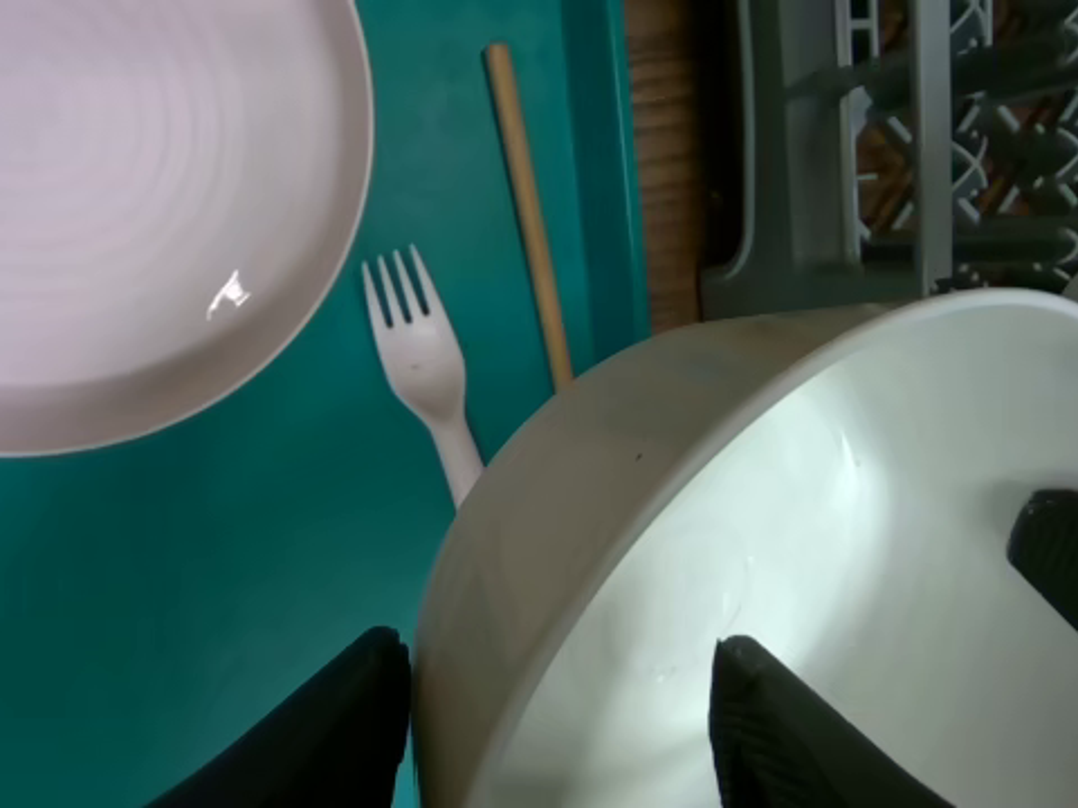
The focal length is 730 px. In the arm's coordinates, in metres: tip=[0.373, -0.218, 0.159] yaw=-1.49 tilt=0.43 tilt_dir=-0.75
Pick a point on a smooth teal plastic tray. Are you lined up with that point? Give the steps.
Smooth teal plastic tray: pixel (99, 595)
Where the gripper would land: (407, 427)
Gap right in the image: about -0.096 m
Gap up in the image: about -0.049 m
Image right, in the arm's axes = (cos(yaw), sin(yaw)) = (cos(-1.49), sin(-1.49)) = (0.081, -0.997)
Image up, in the arm's axes = (-sin(yaw), cos(yaw)) = (0.997, 0.081)
Move = gap right * image right + gap up * image up = -0.096 * (0.081, -0.997) + (-0.049) * (0.997, 0.081) = (-0.057, 0.092) m
New position = tip + move = (0.373, -0.218) + (-0.057, 0.092) = (0.316, -0.126) m
Length of the move = sqrt((-0.057)^2 + 0.092^2) = 0.108 m
Lined up (within 0.02 m)? 0.108 >= 0.02, so no
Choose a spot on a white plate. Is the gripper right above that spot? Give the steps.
White plate: pixel (108, 147)
Where the gripper would land: (407, 427)
Gap right in the image: about -0.081 m
Gap up in the image: about 0.085 m
Image right, in the arm's axes = (cos(yaw), sin(yaw)) = (cos(-1.49), sin(-1.49)) = (0.081, -0.997)
Image up, in the arm's axes = (-sin(yaw), cos(yaw)) = (0.997, 0.081)
Move = gap right * image right + gap up * image up = -0.081 * (0.081, -0.997) + 0.085 * (0.997, 0.081) = (0.078, 0.088) m
New position = tip + move = (0.373, -0.218) + (0.078, 0.088) = (0.451, -0.130) m
Length of the move = sqrt(0.078^2 + 0.088^2) = 0.118 m
Lined up (within 0.02 m)? 0.118 >= 0.02, so no
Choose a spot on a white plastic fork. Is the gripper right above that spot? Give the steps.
White plastic fork: pixel (418, 349)
Where the gripper would land: (407, 427)
Gap right in the image: about 0.003 m
Gap up in the image: about 0.027 m
Image right, in the arm's axes = (cos(yaw), sin(yaw)) = (cos(-1.49), sin(-1.49)) = (0.081, -0.997)
Image up, in the arm's axes = (-sin(yaw), cos(yaw)) = (0.997, 0.081)
Move = gap right * image right + gap up * image up = 0.003 * (0.081, -0.997) + 0.027 * (0.997, 0.081) = (0.027, -0.001) m
New position = tip + move = (0.373, -0.218) + (0.027, -0.001) = (0.400, -0.219) m
Length of the move = sqrt(0.027^2 + (-0.001)^2) = 0.027 m
Lined up (within 0.02 m)? 0.027 >= 0.02, so no
